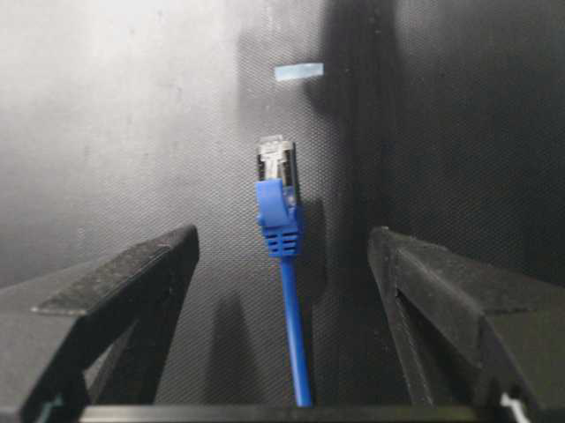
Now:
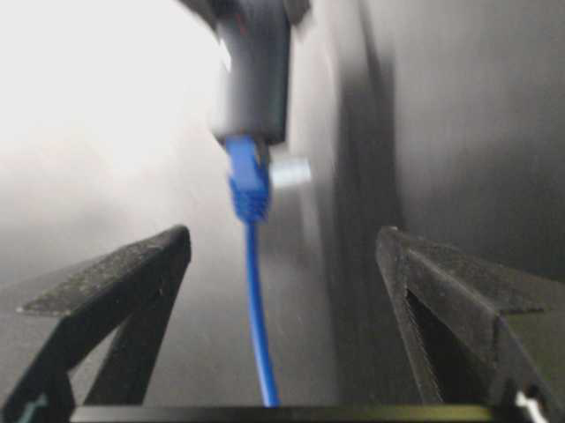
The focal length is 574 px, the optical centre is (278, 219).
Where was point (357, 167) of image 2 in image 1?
[378, 66]
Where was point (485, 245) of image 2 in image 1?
[526, 171]
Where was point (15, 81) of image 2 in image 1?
out of view
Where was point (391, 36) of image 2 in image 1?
out of view
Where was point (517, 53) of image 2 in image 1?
out of view
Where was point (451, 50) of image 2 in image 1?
out of view
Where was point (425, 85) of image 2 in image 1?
out of view
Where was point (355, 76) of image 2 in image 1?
out of view
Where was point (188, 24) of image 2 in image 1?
out of view
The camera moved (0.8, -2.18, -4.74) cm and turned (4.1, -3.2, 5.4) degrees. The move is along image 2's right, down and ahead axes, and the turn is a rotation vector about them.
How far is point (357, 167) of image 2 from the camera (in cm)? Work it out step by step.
In image 1: (378, 66)
Lens distortion: small
Corrected for the turn = (378, 66) rotated by (-4.1, 3.2, -5.4) degrees = (396, 98)
Parallax in y = 98 - 167 = -69 px
Pixels from centre = 98 - 219 = -121 px
Depth = (focal length × move down - pixels from centre × move ahead) / parallax = (574 × (-2.18) - (-121) × (-4.74)) / (-69) = (-1251.32 - 573.54) / (-69) = -1824.86 / (-69) = 26.4 cm
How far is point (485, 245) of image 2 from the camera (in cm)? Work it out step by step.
In image 1: (526, 171)
Lens distortion: small
Corrected for the turn = (526, 171) rotated by (-4.1, 3.2, -5.4) degrees = (560, 186)
Parallax in x = 560 - 485 = 75 px
Pixels from centre = 560 - 278 = 282 px
Depth = (focal length × move right - pixels from centre × move ahead) / parallax = (574 × 0.8 - 282 × (-4.74)) / 75 = (459.2 - (-1336.68)) / 75 = 1795.88 / 75 = 23.9 cm
